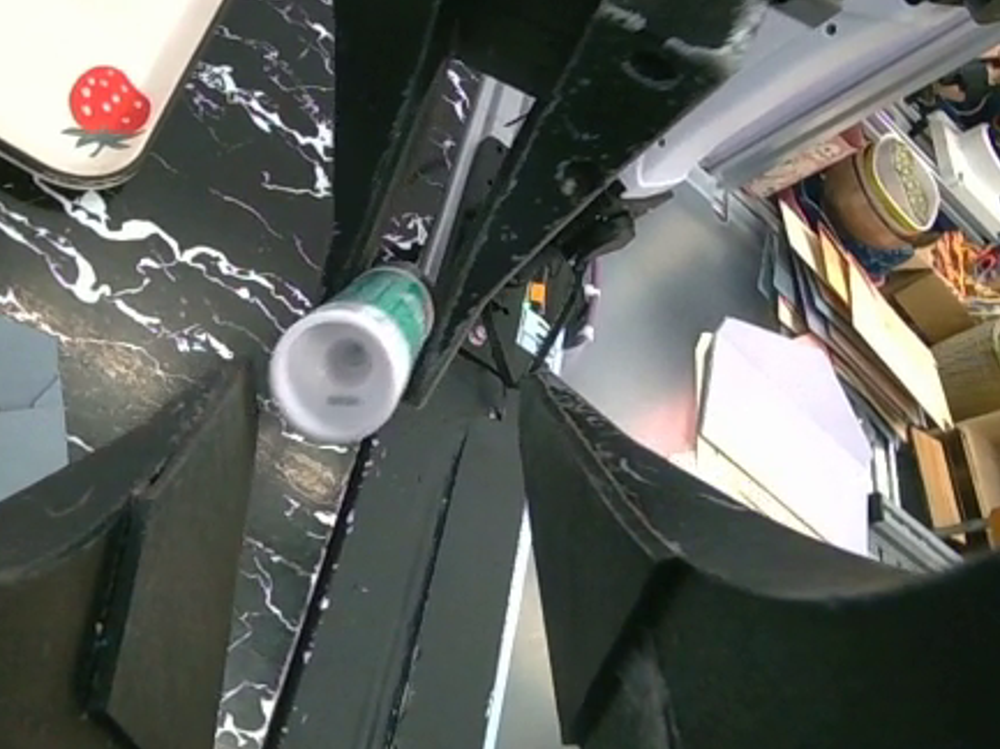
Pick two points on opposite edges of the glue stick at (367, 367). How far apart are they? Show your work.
Physical span ≈ 1.8 cm
Edges: (323, 306), (396, 407)
Apparent span = sqrt((396 - 323)^2 + (407 - 306)^2) = 125 px
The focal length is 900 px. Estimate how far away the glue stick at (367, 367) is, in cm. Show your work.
Depth = focal length * physical span / apparent span = 900 * 1.8 / 125 = 13.0 cm
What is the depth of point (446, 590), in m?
0.52
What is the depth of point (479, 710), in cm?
49.7
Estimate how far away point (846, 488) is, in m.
0.81
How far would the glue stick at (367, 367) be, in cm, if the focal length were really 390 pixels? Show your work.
Depth = focal length * physical span / apparent span = 390 * 1.8 / 125 = 5.6 cm
